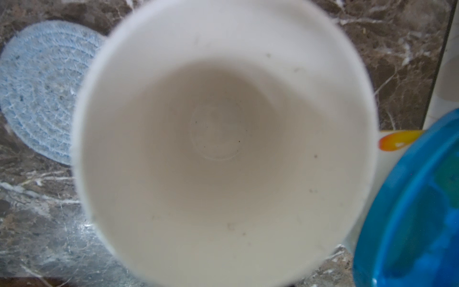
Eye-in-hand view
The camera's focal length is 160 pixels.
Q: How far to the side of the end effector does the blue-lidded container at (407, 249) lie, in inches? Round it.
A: right 3 inches
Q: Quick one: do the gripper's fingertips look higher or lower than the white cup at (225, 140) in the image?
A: lower
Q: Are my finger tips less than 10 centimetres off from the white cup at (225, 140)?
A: yes
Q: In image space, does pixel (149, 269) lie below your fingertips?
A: yes
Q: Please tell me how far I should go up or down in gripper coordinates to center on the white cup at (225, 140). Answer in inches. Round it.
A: up 1 inch
